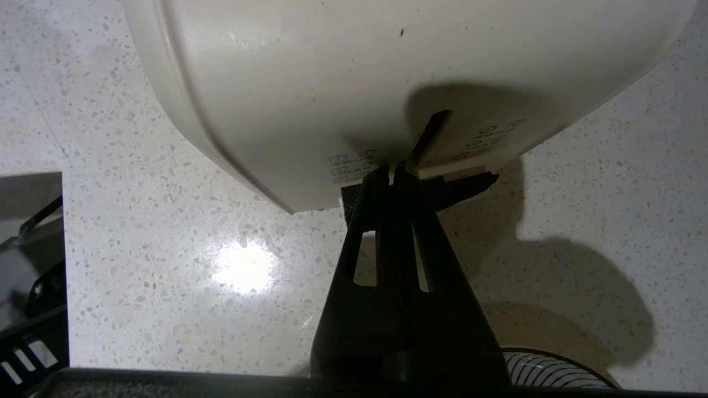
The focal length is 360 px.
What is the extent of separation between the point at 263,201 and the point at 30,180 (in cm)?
14.5

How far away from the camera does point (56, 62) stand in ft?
0.735

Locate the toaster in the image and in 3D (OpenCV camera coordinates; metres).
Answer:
[387,72], at (0.006, -0.024, 0.067)

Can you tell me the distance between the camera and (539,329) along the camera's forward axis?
223 mm

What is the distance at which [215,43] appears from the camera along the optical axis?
0.212ft

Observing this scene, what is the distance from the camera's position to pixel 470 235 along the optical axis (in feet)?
0.741

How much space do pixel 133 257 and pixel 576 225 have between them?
0.280 m

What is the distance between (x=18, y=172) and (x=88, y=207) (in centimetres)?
4.8

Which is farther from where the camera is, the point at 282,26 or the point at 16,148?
the point at 16,148

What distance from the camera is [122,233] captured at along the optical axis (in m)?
0.218

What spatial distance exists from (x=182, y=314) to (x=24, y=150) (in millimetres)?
142

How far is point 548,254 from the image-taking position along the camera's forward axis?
0.742 ft

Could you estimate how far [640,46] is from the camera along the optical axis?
0.239ft

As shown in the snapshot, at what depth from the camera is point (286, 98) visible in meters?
0.070

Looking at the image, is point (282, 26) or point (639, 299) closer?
point (282, 26)

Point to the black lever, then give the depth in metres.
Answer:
(470, 184), 0.138 metres

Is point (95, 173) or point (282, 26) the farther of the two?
point (95, 173)

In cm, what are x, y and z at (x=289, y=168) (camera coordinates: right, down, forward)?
(-1.9, -0.9, 10.1)

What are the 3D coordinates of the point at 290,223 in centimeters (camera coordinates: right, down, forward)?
(-4.0, 1.4, 22.2)
